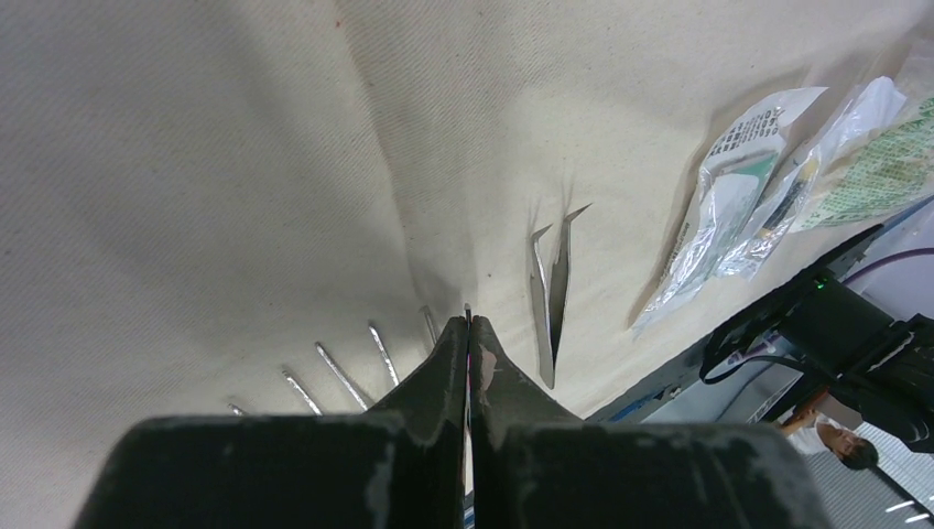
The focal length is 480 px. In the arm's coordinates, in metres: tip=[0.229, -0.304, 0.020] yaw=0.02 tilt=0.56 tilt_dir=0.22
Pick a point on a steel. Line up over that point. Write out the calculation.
Steel: pixel (387, 360)
Going straight down, the gripper lands at: (459, 313)
Gap right in the picture ≈ -0.026 m
Gap up in the picture ≈ -0.006 m
Picture right, in the arm's axes = (cos(yaw), sin(yaw)) = (cos(0.02), sin(0.02)) = (1.000, 0.020)
Picture up, in the arm's axes = (-sin(yaw), cos(yaw)) = (-0.020, 1.000)
Move = gap right × picture right + gap up × picture up = -0.026 × (1.000, 0.020) + (-0.006) × (-0.020, 1.000) = (-0.026, -0.007) m
Goal = tip + move = (0.229, -0.304) + (-0.026, -0.007) = (0.203, -0.311) m
Distance to move = √((-0.026)² + (-0.007)²) = 0.027 m
Lined up to begin with (within 0.02 m)? 0.027 ≥ 0.02, so no
